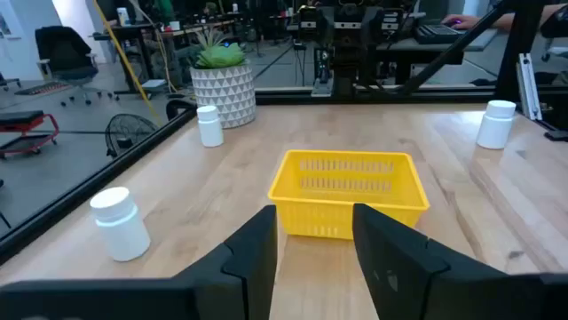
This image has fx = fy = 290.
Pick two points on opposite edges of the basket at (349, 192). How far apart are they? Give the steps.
True size ≈ 15.4 cm
Opposite edges: (268, 193), (427, 197)
Size in the image = √((427 - 268)² + (197 - 193)²) = 159 px
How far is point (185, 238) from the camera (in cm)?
32.7
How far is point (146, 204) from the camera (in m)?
0.39
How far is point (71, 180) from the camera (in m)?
2.17
